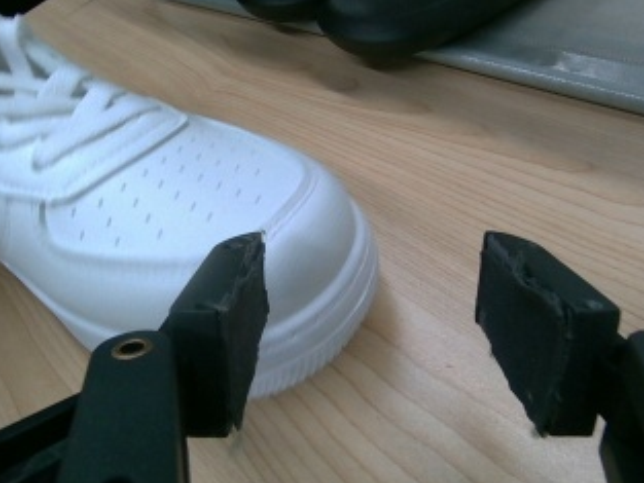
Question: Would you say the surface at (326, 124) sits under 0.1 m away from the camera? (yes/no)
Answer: No.

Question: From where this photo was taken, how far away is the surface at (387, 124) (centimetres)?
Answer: 23.4 cm, roughly.

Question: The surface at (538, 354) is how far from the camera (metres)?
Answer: It's 0.077 m away.

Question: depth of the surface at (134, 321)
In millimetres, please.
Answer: I'd estimate 123 mm.

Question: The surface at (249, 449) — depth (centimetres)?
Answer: I'd say 16.0 cm.

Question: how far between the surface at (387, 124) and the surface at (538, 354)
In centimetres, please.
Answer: Around 17.8 cm, point to point.

